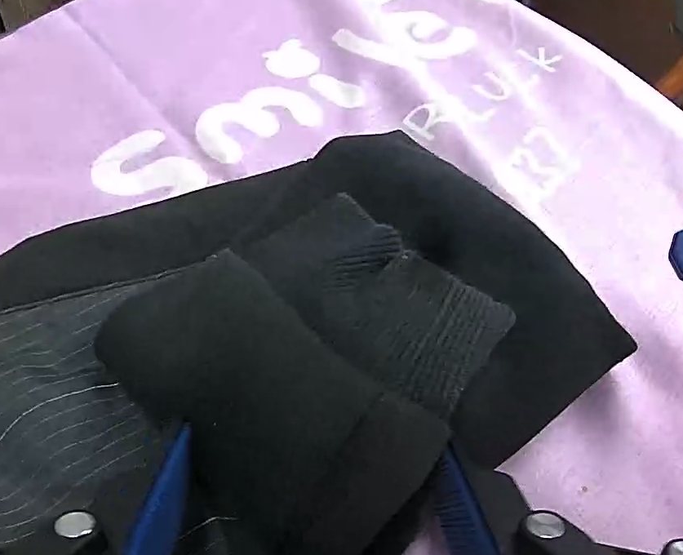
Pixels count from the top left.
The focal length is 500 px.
the surface at (680, 341) or the surface at (663, 189) farther away:
surface at (663, 189)
the surface at (447, 184) depth (from camera) (inches):
6
the surface at (237, 292) depth (inches):
5
how much farther the surface at (207, 4) is than the surface at (620, 309) (inches):
6
sensor-to-surface at (103, 381) distance (inches):
5
